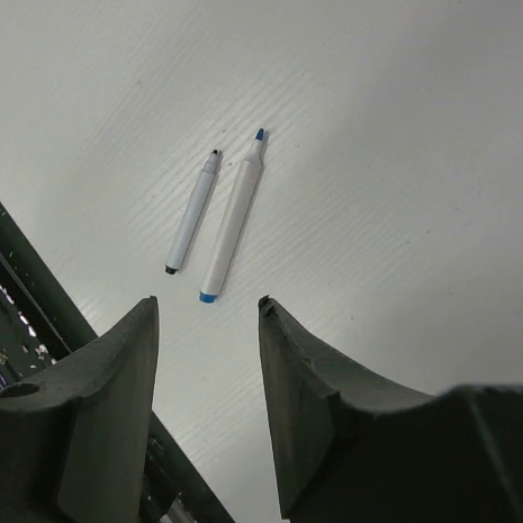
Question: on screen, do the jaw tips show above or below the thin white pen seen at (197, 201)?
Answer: below

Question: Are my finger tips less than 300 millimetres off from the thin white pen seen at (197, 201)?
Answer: yes

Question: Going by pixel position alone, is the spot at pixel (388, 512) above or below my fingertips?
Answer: below

